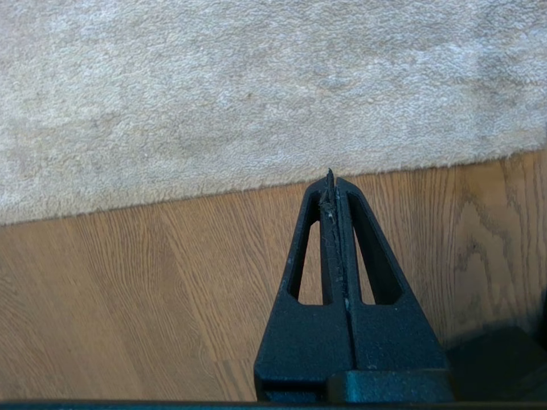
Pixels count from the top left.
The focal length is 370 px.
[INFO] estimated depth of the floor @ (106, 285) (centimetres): 57.3
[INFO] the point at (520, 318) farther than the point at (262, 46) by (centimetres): 10.9
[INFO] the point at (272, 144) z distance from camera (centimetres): 44.6
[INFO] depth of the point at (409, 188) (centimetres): 45.9
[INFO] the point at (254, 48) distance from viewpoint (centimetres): 40.8
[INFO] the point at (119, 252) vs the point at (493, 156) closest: point at (493, 156)
